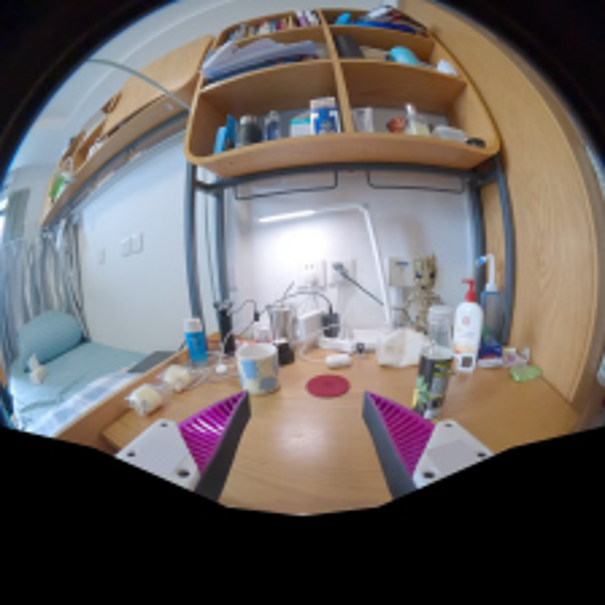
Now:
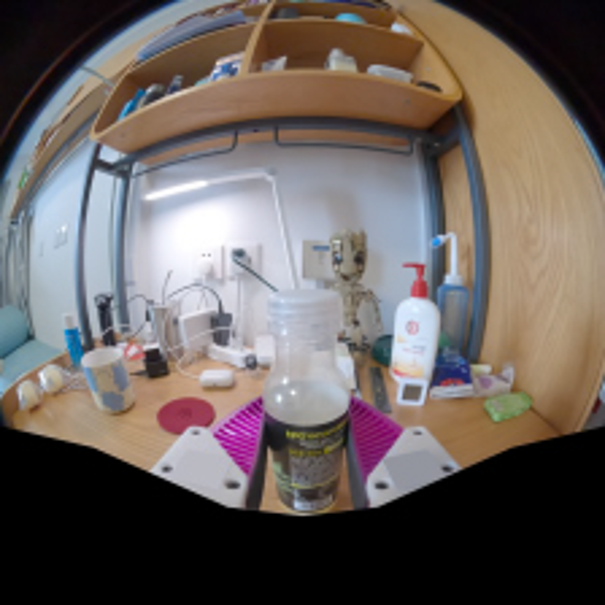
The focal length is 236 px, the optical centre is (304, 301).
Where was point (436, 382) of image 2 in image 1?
[480, 356]
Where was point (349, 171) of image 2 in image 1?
[416, 201]
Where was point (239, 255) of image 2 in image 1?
[338, 267]
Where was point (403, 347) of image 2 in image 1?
[460, 334]
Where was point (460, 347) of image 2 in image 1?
[496, 333]
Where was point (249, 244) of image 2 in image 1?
[345, 259]
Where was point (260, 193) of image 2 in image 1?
[352, 219]
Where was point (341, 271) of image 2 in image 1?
[421, 283]
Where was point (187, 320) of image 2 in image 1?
[306, 319]
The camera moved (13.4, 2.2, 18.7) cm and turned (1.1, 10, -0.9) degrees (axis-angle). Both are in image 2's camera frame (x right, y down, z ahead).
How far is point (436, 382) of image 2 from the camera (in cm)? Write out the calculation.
Same point in image 1: (480, 356)
Lens distortion: too large to triangulate
Depth ≈ 31.6 cm
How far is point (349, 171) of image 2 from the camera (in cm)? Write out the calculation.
Same point in image 1: (416, 201)
Lens distortion: too large to triangulate
Depth ≈ 52.3 cm
